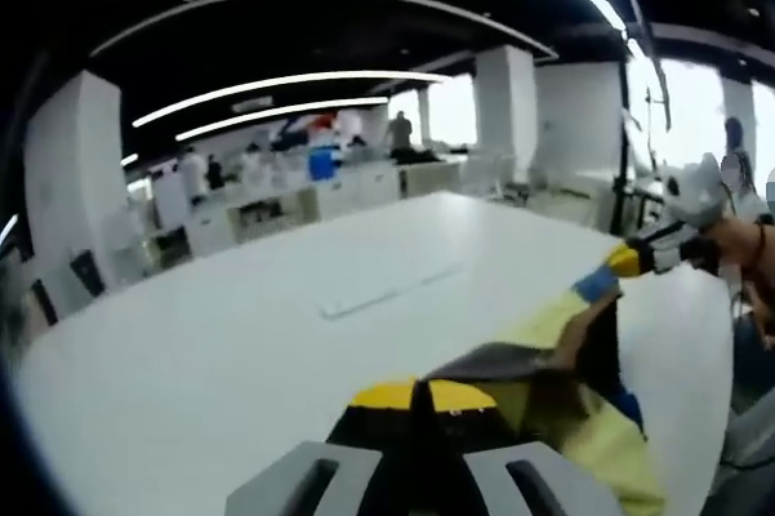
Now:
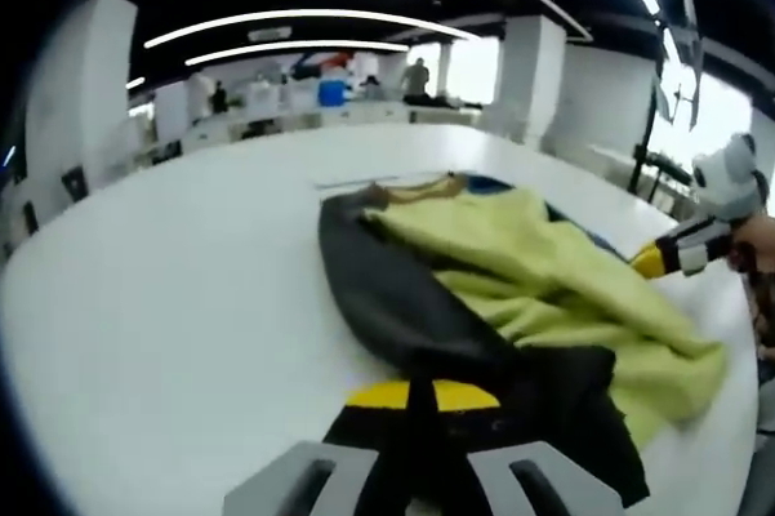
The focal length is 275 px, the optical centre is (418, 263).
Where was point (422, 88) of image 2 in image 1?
[407, 140]
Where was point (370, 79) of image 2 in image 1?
[356, 139]
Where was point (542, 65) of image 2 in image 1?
[516, 95]
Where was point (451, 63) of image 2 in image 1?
[431, 108]
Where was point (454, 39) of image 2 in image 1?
[429, 83]
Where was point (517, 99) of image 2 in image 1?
[499, 136]
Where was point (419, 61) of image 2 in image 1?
[400, 114]
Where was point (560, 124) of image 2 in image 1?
[544, 152]
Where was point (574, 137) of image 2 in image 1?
[559, 162]
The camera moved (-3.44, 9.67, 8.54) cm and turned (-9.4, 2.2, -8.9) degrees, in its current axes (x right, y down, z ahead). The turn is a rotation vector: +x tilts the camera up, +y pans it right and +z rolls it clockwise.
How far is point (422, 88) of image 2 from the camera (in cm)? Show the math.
In image 1: (407, 140)
Lens distortion: too large to triangulate
Depth ≈ 402.9 cm
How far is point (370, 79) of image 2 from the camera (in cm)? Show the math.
In image 1: (356, 139)
Lens distortion: too large to triangulate
Depth ≈ 388.6 cm
